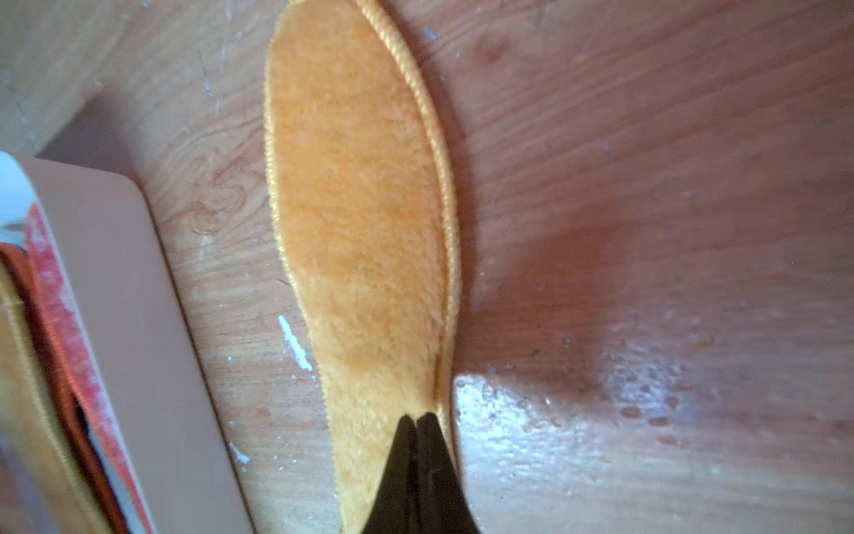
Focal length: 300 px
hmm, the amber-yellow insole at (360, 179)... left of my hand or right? Confirmed: left.
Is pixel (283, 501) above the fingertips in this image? No.
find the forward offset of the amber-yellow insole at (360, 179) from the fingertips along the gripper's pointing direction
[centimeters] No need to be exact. Still 4 centimeters.
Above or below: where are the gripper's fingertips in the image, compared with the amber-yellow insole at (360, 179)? The gripper's fingertips appear below the amber-yellow insole at (360, 179) in the image.
